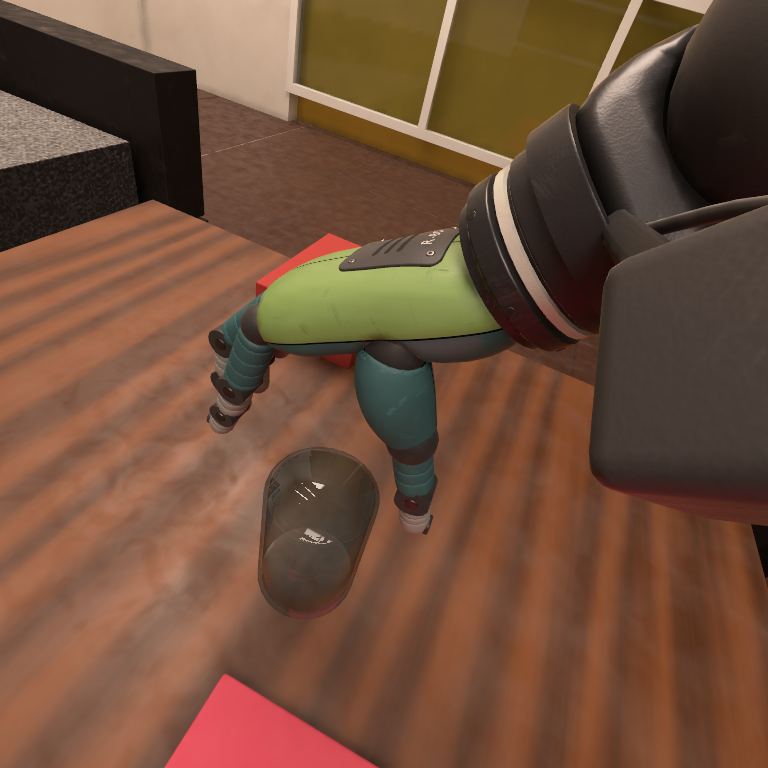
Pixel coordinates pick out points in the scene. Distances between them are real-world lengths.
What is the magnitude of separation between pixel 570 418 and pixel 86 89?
1268 millimetres

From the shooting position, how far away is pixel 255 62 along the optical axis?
8.498ft

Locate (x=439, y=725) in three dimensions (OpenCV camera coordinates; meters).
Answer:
(0.034, 0.207, 0.272)

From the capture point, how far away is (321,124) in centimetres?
274.4

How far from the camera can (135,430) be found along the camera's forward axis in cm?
37.6

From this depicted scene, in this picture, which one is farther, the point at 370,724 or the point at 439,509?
the point at 439,509

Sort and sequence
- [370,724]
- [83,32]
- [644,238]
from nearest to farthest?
[644,238]
[370,724]
[83,32]

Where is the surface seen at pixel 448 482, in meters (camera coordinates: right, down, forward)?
(0.058, 0.089, 0.406)

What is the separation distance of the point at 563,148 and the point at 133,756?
1.083 feet

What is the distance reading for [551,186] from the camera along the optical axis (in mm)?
108

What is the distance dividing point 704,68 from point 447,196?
2454 millimetres

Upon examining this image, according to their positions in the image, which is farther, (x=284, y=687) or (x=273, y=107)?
(x=273, y=107)

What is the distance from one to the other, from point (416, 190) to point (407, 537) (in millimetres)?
2265

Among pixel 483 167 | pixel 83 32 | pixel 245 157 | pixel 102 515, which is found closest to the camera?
pixel 102 515

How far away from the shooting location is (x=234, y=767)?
23.0 centimetres

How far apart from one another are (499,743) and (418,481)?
0.657 ft

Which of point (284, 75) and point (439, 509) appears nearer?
point (439, 509)

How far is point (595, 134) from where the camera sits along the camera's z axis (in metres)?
0.114

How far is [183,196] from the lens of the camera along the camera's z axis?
117.1 centimetres

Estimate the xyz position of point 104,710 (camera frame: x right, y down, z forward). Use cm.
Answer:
(-15.2, 17.8, 24.4)

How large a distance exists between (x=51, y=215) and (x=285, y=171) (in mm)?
1373

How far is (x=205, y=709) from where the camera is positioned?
0.801 feet

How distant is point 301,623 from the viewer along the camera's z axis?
11.66 inches
